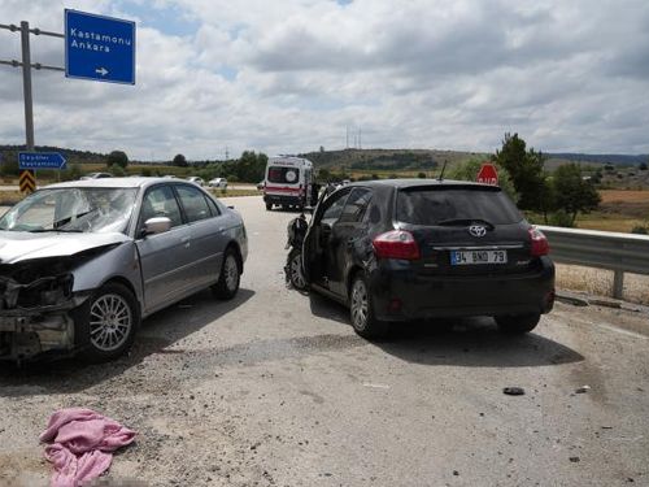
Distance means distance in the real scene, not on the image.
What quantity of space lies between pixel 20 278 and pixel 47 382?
0.82 m

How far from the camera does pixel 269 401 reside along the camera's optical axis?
173 inches

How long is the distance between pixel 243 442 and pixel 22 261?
2.21 metres

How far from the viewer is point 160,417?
160 inches

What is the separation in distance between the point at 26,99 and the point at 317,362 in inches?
863

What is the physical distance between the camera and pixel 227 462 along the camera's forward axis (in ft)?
11.3

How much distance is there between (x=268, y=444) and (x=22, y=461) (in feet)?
4.52

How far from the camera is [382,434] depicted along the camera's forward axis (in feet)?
12.8

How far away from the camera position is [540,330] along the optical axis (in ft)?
21.9

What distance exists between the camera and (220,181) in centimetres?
7428

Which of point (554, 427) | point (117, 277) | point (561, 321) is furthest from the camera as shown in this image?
point (561, 321)

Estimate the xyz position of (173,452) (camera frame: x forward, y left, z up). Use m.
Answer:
(3.55, 0.87, -1.21)

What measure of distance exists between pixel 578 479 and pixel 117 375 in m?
3.33

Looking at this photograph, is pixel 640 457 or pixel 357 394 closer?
pixel 640 457

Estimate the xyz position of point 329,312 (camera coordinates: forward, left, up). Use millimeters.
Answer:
(7343, -51, -812)

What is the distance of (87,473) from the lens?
10.6ft

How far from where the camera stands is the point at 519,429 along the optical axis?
4074mm

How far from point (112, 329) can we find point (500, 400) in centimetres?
314

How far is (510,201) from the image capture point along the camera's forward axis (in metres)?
6.32

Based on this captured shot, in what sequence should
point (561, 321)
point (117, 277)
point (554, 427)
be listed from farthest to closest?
point (561, 321)
point (117, 277)
point (554, 427)

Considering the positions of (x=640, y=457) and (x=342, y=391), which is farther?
(x=342, y=391)

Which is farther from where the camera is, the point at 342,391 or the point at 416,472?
the point at 342,391

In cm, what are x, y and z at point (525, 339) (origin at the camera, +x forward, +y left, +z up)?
(629, -199, -95)
